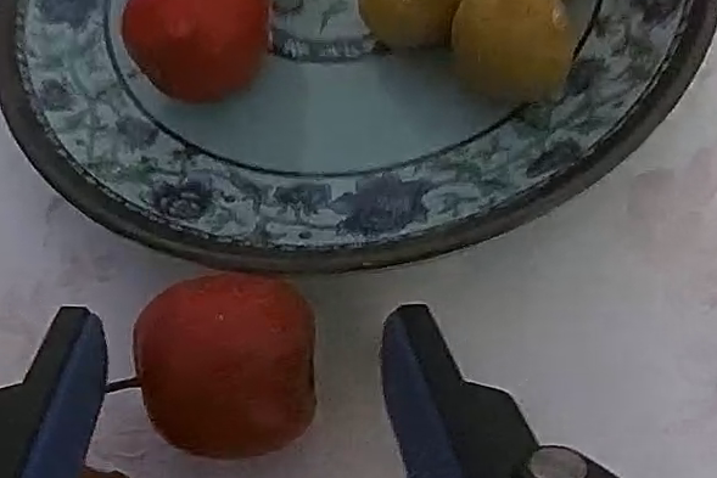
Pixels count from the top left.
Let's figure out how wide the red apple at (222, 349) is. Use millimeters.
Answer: 29 mm.
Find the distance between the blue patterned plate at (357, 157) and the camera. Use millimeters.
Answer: 147 mm.
